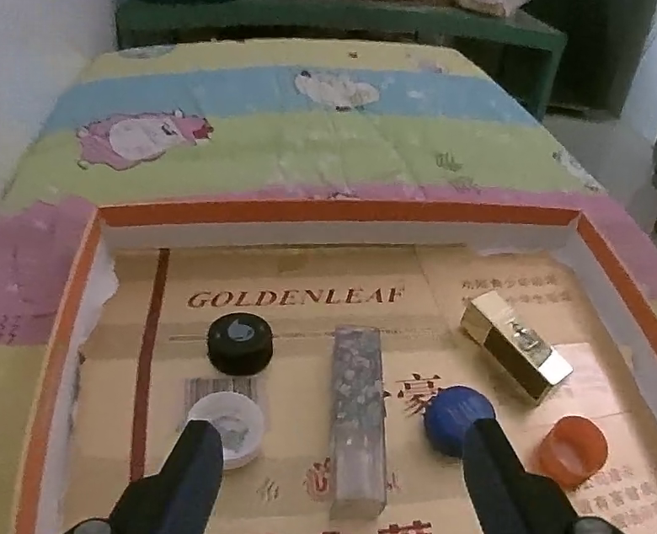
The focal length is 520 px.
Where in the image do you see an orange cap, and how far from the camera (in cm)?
(574, 449), 19.9 cm

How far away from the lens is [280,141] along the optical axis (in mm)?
407

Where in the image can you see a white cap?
[228, 428]

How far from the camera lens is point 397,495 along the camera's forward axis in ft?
0.626

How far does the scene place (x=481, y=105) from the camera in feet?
1.698

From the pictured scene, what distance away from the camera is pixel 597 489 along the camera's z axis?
0.195 meters

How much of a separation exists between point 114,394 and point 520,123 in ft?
1.512

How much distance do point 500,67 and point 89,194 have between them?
1891mm

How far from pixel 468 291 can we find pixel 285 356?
11.5cm

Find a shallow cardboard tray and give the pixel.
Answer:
(344, 215)

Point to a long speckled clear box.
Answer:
(357, 407)

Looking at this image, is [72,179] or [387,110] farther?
[387,110]

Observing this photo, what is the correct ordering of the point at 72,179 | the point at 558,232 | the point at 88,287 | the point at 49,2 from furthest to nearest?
the point at 49,2
the point at 72,179
the point at 558,232
the point at 88,287

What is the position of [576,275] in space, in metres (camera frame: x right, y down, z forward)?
(0.159, 0.004, 0.305)

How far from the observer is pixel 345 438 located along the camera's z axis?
188 mm

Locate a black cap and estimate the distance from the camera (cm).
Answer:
[239,344], 22.2 cm

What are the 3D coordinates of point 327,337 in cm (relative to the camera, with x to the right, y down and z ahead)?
(-0.1, 3.4, 24.8)

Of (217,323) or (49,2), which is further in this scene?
(49,2)

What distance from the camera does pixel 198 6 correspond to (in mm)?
742

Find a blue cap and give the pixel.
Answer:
[458,419]

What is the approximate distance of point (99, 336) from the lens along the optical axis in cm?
23.3

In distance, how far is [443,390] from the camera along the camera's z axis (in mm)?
217

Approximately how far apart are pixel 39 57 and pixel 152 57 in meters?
0.178
